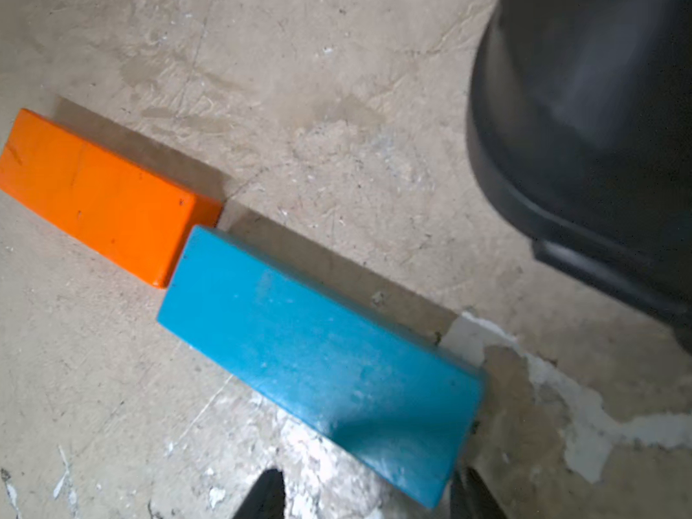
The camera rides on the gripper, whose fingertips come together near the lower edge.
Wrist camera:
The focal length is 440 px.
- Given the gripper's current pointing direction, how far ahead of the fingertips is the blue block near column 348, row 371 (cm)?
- About 1.9 cm
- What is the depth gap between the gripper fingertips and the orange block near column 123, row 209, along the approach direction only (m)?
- About 0.064 m
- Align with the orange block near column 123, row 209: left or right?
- Left
